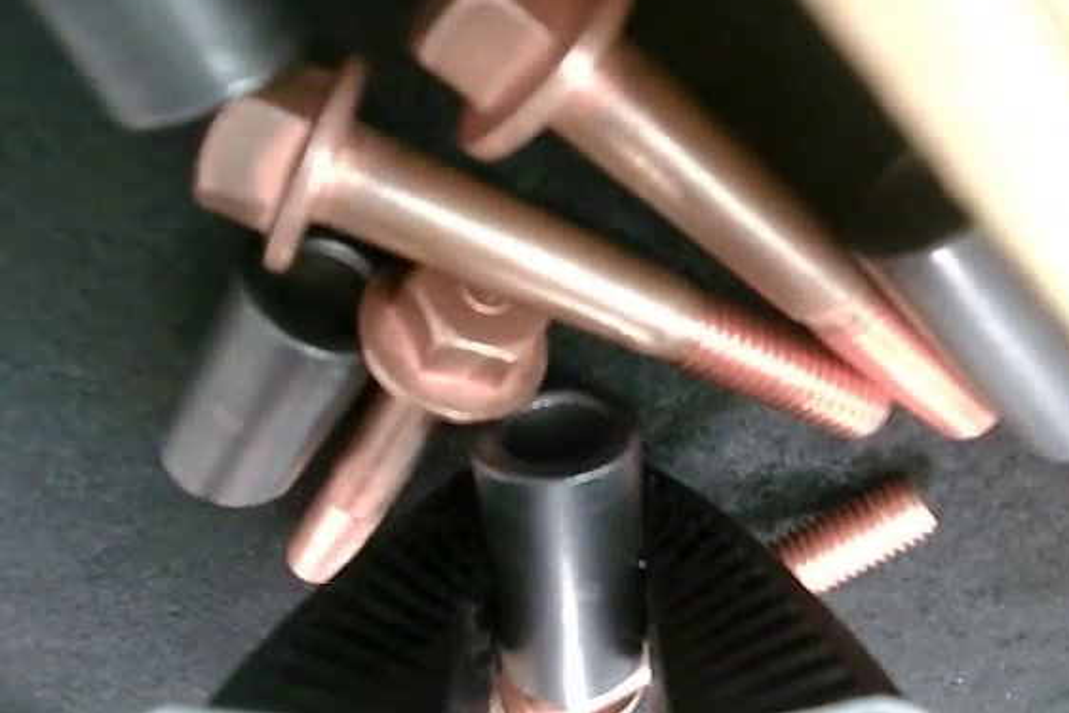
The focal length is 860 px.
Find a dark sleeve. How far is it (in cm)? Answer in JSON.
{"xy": [556, 559], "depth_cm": 9.9}
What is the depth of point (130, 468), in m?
0.13
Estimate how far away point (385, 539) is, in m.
0.10
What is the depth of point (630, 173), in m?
0.07
